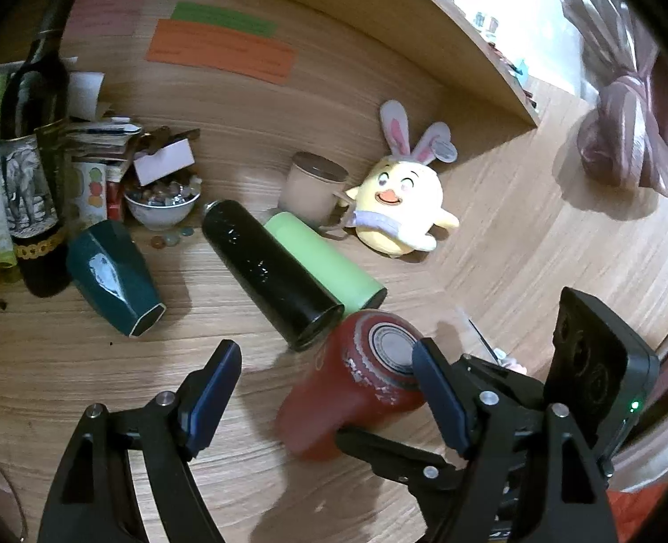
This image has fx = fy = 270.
**Question:** Using depth, how far is the green tumbler seen at [322, 261] from the black tumbler seen at [274, 269]? Reply in plain English.
**Answer:** Roughly 6.6 centimetres in a straight line.

**Question:** What distance separates the bowl seen at [163, 203] from the plush chick seen at [398, 206]? Reply in plain English.
**Answer:** Straight line: 34.8 centimetres.

**Question:** Which one is closer to the lens, the beige mug seen at [314, 185] or the black tumbler seen at [274, 269], in this image? Reply in plain English.
**Answer:** It's the black tumbler.

**Question:** Given the green tumbler seen at [322, 261] and the plush chick seen at [398, 206], return the one farther from the camera. Reply in plain English.
**Answer:** The plush chick sits farther back.

**Question:** Taking depth into account, what's the distance between pixel [435, 425] and the teal cup seen at [114, 277]? Reply in plain English.
**Answer:** It comes to 33.6 centimetres.

